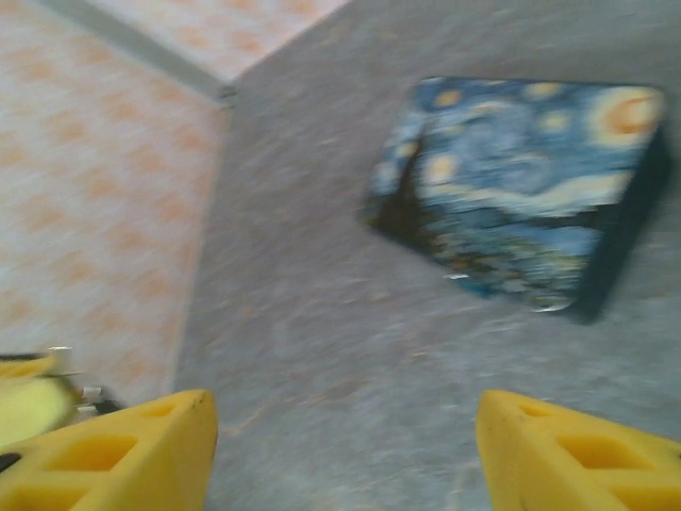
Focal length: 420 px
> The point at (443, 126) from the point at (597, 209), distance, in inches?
4.9 inches
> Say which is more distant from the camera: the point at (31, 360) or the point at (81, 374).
the point at (81, 374)
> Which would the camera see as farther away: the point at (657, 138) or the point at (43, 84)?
the point at (43, 84)
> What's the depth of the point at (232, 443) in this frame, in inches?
19.7 inches
